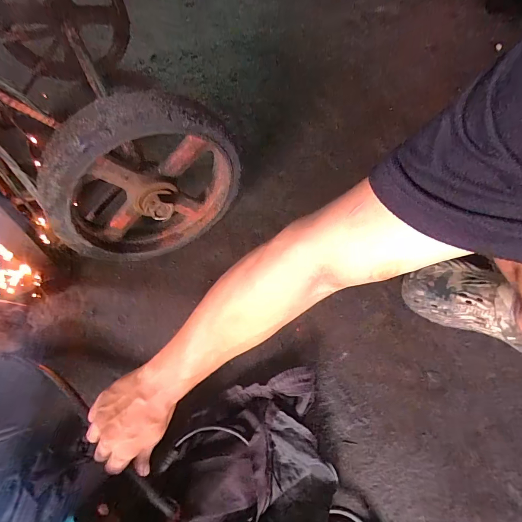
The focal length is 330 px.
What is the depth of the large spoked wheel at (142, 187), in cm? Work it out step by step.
Opposite edges: (36, 176), (240, 175)
Real span ≈ 30.9 cm
Span in the image = √((240 − 36)² + (176 − 175)²) = 204 px
Depth = focal length × real span ÷ span in the image = 330 × 30.9 ÷ 204 = 50.0 cm
